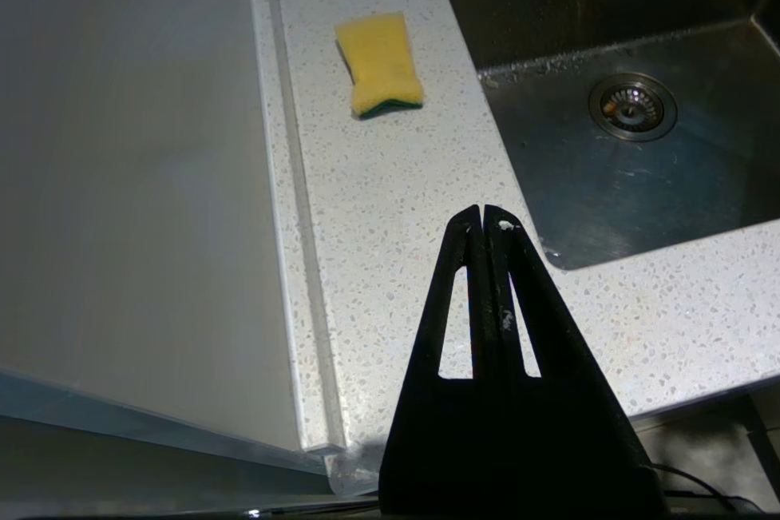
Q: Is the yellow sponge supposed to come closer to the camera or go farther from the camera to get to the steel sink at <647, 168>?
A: farther
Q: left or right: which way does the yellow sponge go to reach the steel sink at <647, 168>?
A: right
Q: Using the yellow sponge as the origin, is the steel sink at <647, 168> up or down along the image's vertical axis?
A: down
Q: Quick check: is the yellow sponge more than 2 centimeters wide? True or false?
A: True
